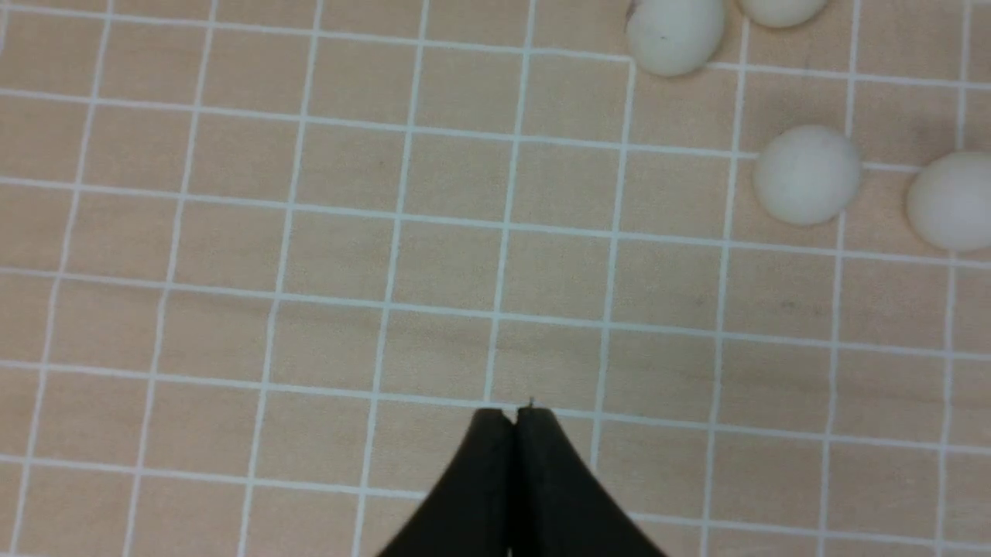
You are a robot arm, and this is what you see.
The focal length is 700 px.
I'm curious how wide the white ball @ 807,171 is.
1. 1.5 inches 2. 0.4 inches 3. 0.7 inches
1
